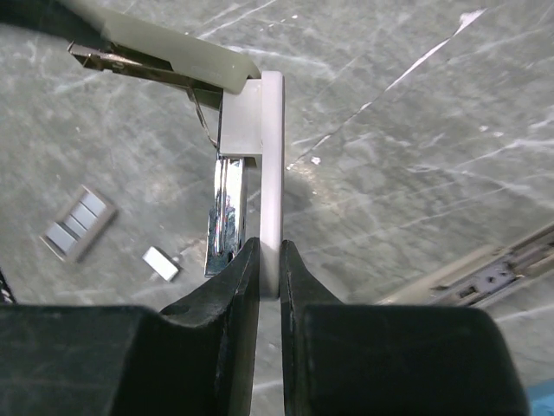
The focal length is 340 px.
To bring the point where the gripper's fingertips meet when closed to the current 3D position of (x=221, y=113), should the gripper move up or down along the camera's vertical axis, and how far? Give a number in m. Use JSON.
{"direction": "up", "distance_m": 0.060}

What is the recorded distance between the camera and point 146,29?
161 millimetres

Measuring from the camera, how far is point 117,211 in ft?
0.892

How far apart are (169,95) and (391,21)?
0.628 ft

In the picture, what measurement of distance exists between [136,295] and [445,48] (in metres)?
0.300

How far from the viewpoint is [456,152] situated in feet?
0.791

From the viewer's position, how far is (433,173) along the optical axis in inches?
9.48

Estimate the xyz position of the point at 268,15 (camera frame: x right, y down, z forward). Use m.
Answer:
(-0.012, -0.162, 0.287)

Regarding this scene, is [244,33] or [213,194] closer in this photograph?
[213,194]

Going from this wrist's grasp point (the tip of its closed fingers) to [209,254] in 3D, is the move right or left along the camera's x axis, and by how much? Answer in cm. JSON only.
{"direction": "left", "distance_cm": 2.6}

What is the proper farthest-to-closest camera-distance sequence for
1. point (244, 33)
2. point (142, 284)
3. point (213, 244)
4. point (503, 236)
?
point (244, 33) → point (142, 284) → point (503, 236) → point (213, 244)

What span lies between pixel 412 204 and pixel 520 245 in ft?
0.223

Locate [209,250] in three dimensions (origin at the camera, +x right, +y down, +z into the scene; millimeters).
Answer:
(-31, 19, 144)

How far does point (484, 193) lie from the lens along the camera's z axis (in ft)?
0.764

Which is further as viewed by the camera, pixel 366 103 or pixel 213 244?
pixel 366 103

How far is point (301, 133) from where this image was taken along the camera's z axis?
0.858 ft

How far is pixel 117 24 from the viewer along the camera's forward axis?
16.2 cm

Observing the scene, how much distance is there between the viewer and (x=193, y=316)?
0.225 ft

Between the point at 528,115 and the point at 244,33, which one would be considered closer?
the point at 528,115

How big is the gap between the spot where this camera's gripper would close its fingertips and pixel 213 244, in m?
0.025

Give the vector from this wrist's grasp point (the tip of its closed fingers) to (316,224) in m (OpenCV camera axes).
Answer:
(0.029, -0.005, 0.097)

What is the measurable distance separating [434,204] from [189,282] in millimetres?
184

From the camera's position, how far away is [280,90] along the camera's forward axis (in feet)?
0.504

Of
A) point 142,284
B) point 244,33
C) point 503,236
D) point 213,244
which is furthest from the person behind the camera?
point 244,33

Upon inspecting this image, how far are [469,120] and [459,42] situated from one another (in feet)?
0.211

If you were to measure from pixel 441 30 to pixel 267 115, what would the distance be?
0.643 feet

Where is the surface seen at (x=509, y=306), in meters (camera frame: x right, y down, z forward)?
(0.146, 0.065, 0.217)
